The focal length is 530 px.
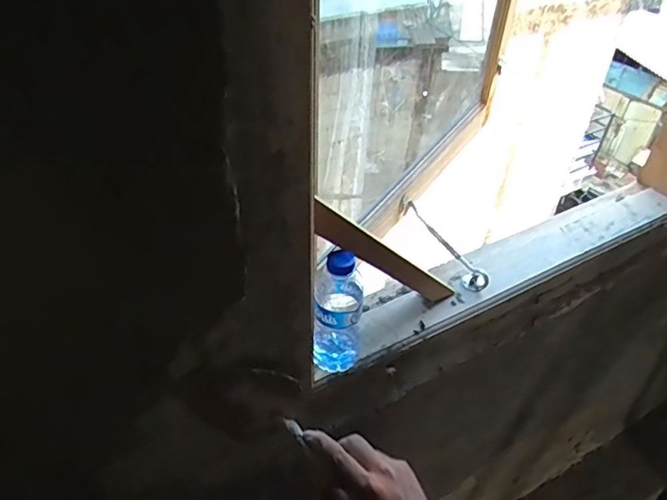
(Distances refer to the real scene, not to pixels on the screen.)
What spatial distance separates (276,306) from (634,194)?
2.416ft

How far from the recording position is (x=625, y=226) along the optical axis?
0.880 metres

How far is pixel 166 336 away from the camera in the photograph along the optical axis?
419 millimetres

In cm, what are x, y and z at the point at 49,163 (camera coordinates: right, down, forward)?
(-17.0, -5.2, 31.6)

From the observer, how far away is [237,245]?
16.40 inches

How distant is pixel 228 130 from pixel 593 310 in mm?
795

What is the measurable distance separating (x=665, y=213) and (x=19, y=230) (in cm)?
94.2

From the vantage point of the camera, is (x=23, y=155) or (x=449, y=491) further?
(x=449, y=491)

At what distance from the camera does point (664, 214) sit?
35.08 inches

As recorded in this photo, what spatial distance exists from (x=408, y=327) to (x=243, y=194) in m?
0.378

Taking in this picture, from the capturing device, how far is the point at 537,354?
0.895 m

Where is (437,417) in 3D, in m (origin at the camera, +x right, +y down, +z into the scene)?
(0.164, 0.263, 0.834)

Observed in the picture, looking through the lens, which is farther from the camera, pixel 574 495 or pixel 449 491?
pixel 574 495

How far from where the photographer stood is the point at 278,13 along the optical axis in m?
0.341

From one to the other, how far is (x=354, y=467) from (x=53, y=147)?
0.408m

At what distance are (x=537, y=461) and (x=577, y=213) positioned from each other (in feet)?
2.561

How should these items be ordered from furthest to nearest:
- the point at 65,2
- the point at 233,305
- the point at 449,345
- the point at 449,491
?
the point at 449,491 → the point at 449,345 → the point at 233,305 → the point at 65,2

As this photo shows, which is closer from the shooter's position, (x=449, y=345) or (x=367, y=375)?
(x=367, y=375)

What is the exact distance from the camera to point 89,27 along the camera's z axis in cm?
29.7

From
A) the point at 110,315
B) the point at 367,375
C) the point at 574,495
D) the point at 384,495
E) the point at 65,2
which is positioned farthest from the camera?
the point at 574,495

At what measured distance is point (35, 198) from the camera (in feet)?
1.048

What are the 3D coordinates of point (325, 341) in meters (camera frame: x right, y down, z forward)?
(-0.010, 0.113, 0.651)

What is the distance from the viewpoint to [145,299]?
0.386 m
